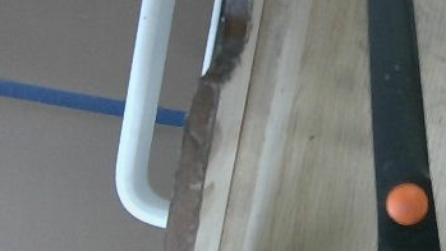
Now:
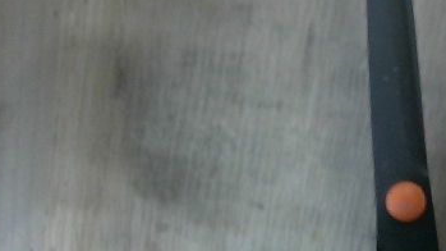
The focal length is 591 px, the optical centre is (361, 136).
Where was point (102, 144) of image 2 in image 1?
[343, 15]
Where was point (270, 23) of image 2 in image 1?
out of view
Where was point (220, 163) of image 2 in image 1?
[419, 29]
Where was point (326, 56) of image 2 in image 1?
out of view
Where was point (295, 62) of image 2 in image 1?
out of view
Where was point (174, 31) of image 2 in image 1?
out of view
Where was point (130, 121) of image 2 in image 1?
[362, 0]
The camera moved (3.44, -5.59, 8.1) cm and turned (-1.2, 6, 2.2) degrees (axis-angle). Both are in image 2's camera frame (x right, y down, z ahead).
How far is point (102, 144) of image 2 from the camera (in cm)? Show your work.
Match in image 1: (343, 15)
Lens distortion: small
Without the rotation = (343, 15) rotated by (1.2, -6, -2.2) degrees = (275, 3)
Parallax in x = 275 - 102 = 173 px
Pixels from centre = 275 - 361 = -86 px
Depth = (focal length × move right - pixels from centre × move ahead) / parallax = (591 × 3.44 - (-86) × 8.1) / 173 = (2033.04 - (-696.6)) / 173 = 2729.64 / 173 = 15.8 cm
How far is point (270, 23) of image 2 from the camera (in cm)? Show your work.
Match in image 1: out of view, so can't triangulate
Estimated depth ≈ 15.4 cm
